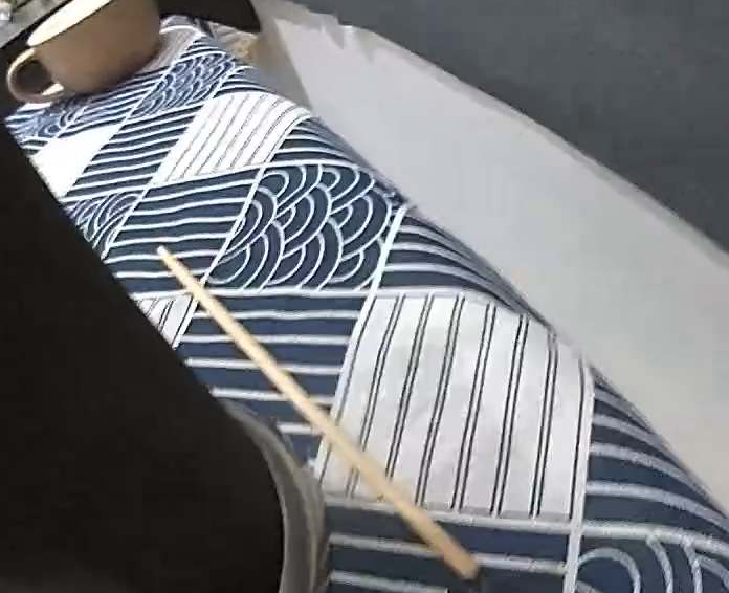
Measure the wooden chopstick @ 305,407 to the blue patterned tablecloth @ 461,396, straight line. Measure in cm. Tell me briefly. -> About 5.0 centimeters apart.
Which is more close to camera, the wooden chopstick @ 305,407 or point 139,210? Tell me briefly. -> The wooden chopstick @ 305,407 is closer to the camera.
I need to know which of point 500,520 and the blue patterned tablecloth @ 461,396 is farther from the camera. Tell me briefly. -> The blue patterned tablecloth @ 461,396, it's more distant.
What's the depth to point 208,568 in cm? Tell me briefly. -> Somewhere near 11.9 centimeters.
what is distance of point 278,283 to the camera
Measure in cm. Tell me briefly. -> It's roughly 24.5 centimeters from the lens.
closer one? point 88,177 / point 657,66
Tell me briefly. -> Point 657,66 sits closer.
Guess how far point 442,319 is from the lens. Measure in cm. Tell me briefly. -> The camera is 20.9 centimeters from point 442,319.
